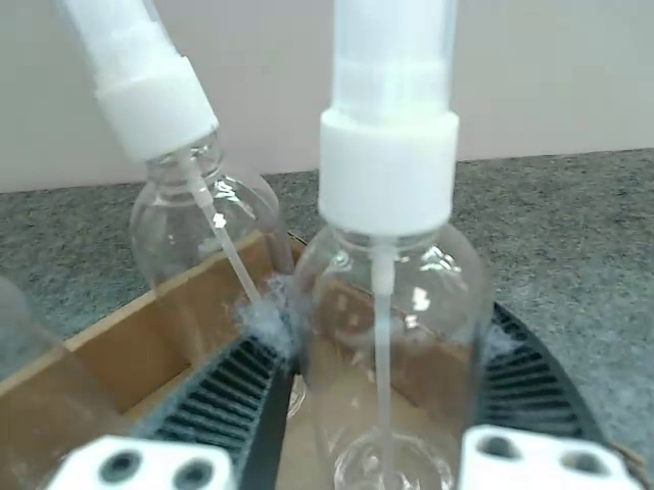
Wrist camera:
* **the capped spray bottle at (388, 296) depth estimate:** 93 millimetres
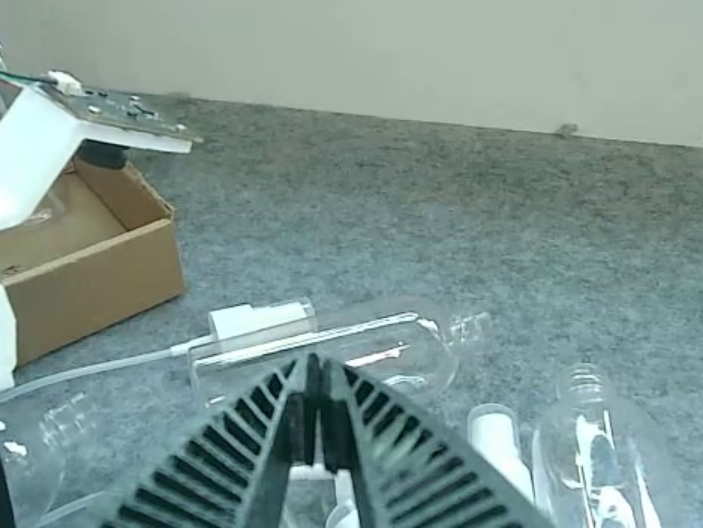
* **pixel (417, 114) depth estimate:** 451 millimetres
